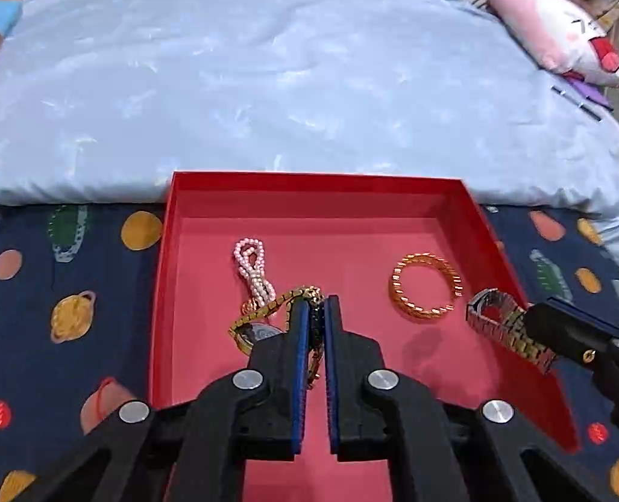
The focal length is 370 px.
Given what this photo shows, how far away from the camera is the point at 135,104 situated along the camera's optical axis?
305mm

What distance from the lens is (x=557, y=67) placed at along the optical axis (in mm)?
654

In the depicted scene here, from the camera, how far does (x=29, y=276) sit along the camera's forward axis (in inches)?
8.94

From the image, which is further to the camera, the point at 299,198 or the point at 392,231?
the point at 392,231

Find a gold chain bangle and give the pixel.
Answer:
(427,295)

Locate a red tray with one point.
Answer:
(315, 193)

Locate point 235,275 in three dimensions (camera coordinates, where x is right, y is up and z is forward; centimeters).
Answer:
(-5.2, -1.8, 26.2)

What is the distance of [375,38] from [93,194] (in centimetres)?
48.2

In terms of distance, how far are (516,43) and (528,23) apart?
6.8 cm

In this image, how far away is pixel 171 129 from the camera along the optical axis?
293mm

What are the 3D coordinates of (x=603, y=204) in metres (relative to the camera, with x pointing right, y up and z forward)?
(0.404, 0.052, 0.389)

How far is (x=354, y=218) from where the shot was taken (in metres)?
0.31

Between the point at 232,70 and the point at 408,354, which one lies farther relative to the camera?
the point at 232,70

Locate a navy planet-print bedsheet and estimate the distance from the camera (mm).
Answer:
(62,301), 223 mm

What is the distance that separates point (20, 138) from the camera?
250mm

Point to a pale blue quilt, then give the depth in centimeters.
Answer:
[255,73], 37.0 centimeters

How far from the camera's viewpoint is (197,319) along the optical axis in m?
0.24

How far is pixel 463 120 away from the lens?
40.2 centimetres

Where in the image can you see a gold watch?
(255, 331)

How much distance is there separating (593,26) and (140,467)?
45.78 inches

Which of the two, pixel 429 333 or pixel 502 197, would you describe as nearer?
pixel 429 333

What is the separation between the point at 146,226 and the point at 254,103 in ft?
0.52

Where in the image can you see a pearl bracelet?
(252, 268)
